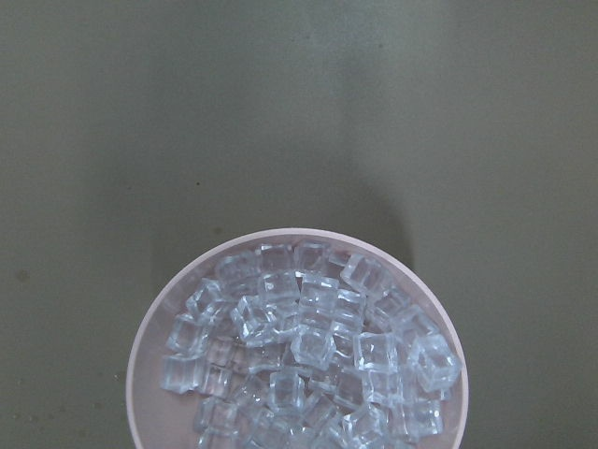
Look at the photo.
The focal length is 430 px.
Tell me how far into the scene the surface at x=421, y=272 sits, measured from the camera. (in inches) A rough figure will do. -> about 13 in
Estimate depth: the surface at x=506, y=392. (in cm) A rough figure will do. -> about 35 cm
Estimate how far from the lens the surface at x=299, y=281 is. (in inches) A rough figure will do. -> about 11 in
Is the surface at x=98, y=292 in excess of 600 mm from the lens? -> no
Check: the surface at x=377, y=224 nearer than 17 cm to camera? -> no
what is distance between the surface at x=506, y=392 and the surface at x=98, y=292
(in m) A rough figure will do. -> about 0.34 m
